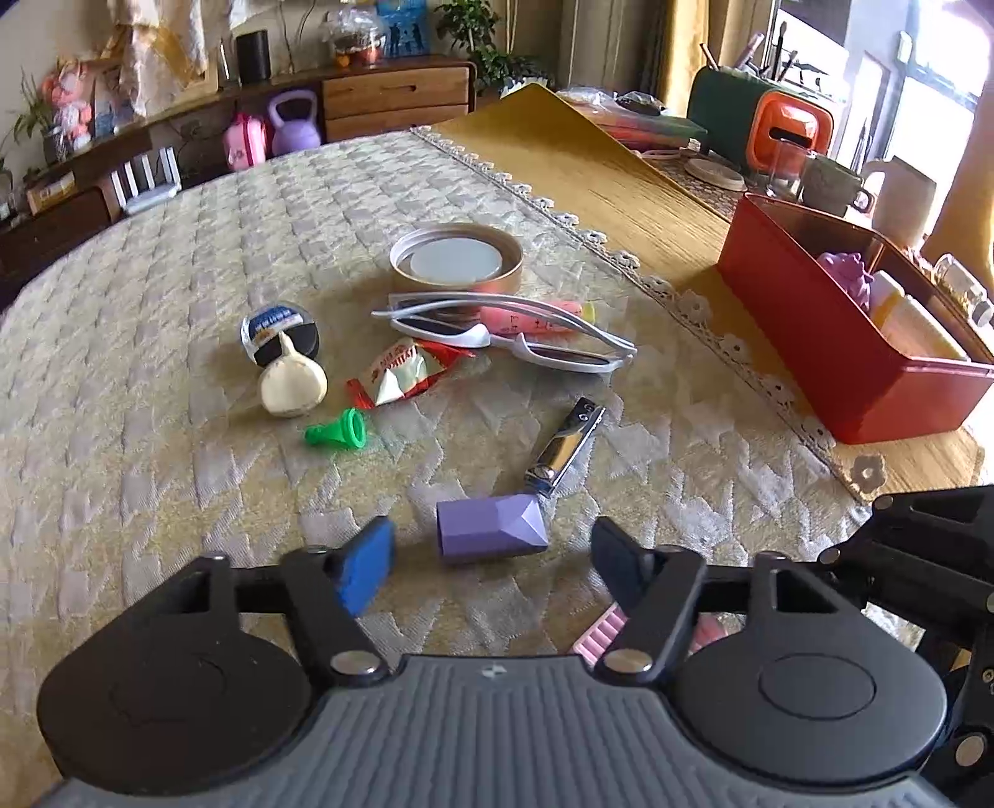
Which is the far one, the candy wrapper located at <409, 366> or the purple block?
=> The candy wrapper is more distant.
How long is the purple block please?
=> Estimated 3.6 cm.
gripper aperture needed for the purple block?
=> Approximately 2.1 cm.
